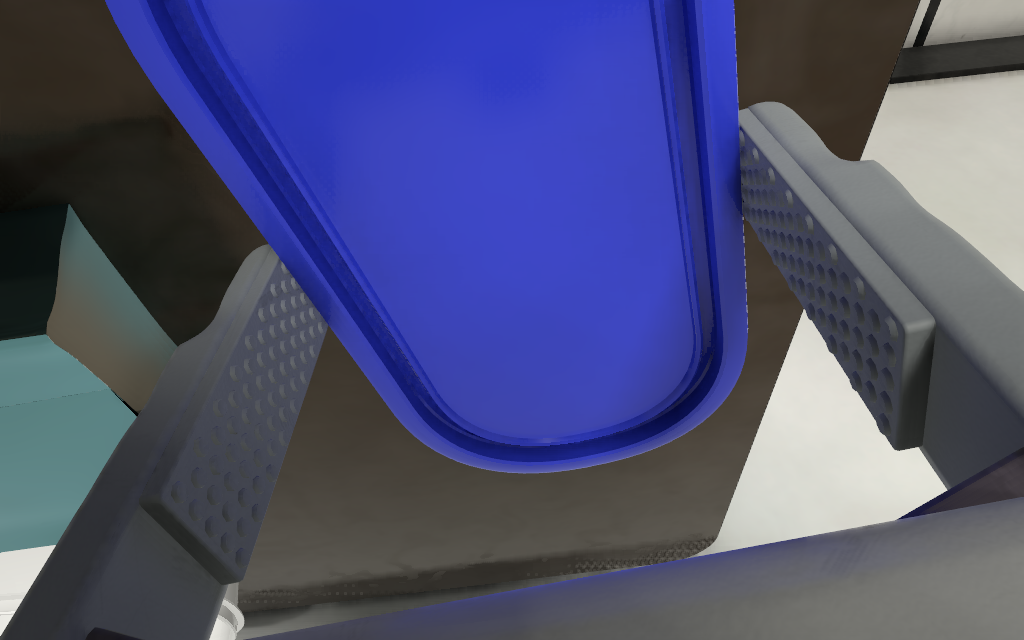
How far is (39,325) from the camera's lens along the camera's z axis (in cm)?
18.8

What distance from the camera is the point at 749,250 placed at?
10.77 inches

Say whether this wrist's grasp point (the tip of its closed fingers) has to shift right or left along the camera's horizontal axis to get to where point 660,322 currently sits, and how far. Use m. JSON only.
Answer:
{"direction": "right", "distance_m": 0.037}

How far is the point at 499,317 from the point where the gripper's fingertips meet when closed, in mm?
26

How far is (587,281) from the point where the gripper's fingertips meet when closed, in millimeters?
23

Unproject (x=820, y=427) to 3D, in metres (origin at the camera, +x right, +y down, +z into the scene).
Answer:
(0.281, 0.098, 0.599)

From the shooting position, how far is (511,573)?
49.9cm

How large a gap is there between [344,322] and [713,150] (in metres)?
0.09

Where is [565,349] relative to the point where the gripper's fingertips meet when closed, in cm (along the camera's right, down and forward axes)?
(1.4, 3.0, 2.5)

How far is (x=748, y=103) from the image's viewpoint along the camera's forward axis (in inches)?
8.78

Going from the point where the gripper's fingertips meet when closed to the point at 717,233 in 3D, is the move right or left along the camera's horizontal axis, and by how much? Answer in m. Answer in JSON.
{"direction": "right", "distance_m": 0.044}

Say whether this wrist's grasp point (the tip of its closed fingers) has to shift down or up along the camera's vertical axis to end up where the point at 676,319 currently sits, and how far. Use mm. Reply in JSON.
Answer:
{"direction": "down", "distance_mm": 22}

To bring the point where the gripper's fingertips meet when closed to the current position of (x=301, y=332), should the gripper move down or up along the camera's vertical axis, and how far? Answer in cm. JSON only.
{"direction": "down", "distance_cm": 2.5}

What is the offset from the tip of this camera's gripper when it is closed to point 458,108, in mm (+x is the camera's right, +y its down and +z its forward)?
(-10, -17, -25)

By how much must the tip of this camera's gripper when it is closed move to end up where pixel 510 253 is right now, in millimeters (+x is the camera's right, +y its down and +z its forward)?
(0, 7, 1)

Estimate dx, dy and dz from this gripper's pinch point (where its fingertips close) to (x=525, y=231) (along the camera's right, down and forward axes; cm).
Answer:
(0.3, 0.3, -0.3)

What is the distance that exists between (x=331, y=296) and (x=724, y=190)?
86 millimetres

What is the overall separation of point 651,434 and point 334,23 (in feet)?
0.46

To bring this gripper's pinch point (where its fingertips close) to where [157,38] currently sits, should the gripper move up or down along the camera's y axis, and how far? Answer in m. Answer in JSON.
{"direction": "up", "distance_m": 0.022}

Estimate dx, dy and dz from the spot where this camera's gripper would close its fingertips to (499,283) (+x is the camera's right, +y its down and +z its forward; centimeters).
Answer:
(-0.3, 1.4, 0.7)
